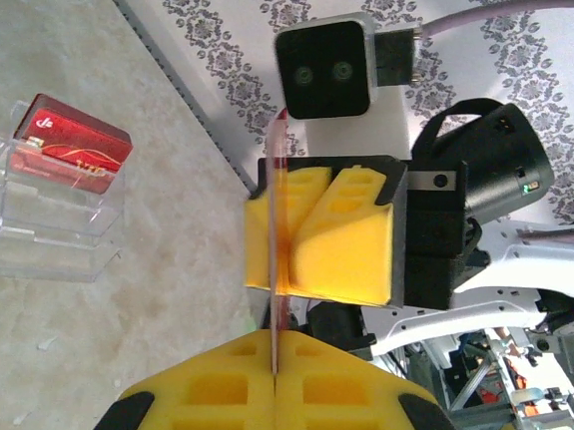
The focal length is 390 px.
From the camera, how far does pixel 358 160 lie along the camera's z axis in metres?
0.171

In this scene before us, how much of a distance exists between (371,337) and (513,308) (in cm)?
15.7

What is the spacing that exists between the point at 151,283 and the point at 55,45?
0.293 m

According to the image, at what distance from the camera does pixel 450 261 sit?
174mm

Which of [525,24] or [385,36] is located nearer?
[385,36]

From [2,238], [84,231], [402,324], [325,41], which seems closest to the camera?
[325,41]

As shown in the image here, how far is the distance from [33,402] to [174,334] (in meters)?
0.155

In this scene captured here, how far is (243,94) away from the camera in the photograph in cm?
69.2

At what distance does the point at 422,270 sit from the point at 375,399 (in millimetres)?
124

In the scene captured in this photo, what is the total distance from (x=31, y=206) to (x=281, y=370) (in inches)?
13.27

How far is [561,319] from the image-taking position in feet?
1.394

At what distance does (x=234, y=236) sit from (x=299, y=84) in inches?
17.29

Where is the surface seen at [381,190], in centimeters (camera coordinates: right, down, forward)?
(3.3, -0.9, 13.9)

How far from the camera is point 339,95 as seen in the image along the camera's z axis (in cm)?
17.8

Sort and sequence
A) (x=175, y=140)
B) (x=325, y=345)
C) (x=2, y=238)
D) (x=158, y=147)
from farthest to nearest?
(x=175, y=140) > (x=158, y=147) > (x=2, y=238) > (x=325, y=345)

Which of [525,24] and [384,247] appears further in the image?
[525,24]

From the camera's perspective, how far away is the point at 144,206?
17.93 inches

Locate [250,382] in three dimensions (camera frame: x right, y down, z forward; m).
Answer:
(-0.006, 0.029, 0.069)

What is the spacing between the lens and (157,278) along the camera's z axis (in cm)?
42.6

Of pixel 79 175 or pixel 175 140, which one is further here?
pixel 175 140

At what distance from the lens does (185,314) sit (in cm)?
44.2

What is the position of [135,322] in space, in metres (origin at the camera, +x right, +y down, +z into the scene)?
(-0.148, 0.105, 0.377)

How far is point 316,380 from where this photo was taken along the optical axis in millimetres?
71
